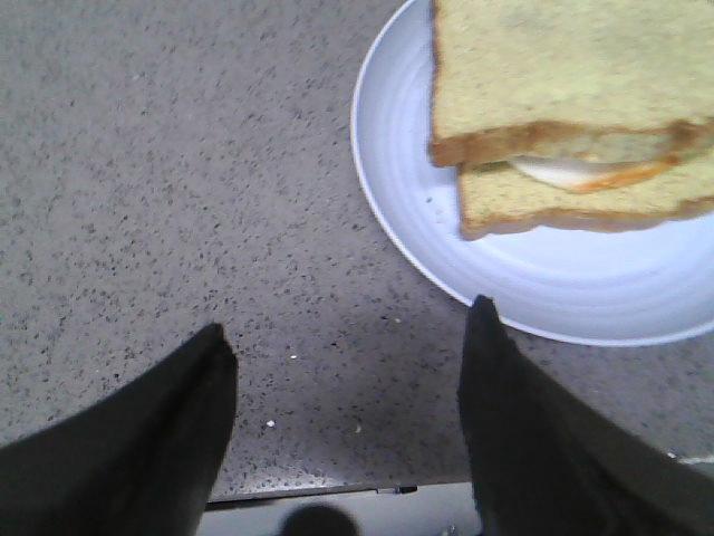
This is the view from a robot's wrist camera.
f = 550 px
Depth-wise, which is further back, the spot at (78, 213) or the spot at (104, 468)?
In this photo, of the spot at (78, 213) and the spot at (104, 468), the more distant one is the spot at (78, 213).

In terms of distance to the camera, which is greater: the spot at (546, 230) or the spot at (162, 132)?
Seen from the camera, of the spot at (546, 230) and the spot at (162, 132) the further one is the spot at (162, 132).

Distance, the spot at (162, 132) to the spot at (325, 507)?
The distance separating the spot at (162, 132) and the spot at (325, 507) is roughly 22.7 cm.

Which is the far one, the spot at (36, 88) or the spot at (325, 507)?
Of the pair the spot at (36, 88) and the spot at (325, 507), the one farther out is the spot at (36, 88).

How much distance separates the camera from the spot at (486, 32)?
In this image, the depth of the spot at (486, 32) is roughly 27.0 cm.

